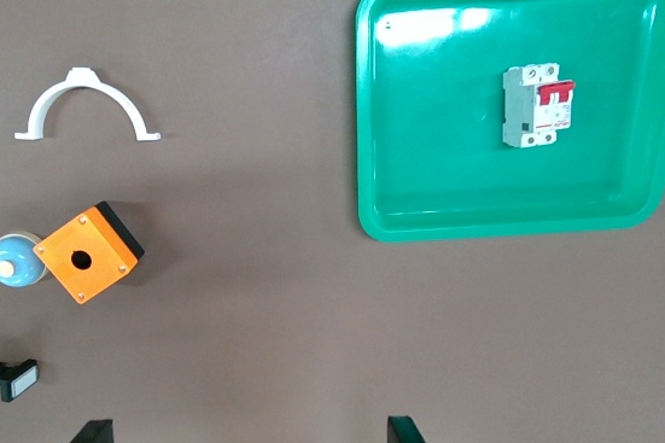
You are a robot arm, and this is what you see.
<question>To place the white curved clip at column 79, row 76 at the green tray at column 438, row 36, which direction across the image would it travel, left or right?</question>
<answer>right</answer>
<question>in the frame, does the green tray at column 438, row 36 sit left or right of the orange box at column 92, row 251?</question>
<answer>right</answer>
<question>In image coordinates, must the orange box at column 92, row 251 move up or down to reach the white curved clip at column 79, row 76?</question>
<answer>up</answer>
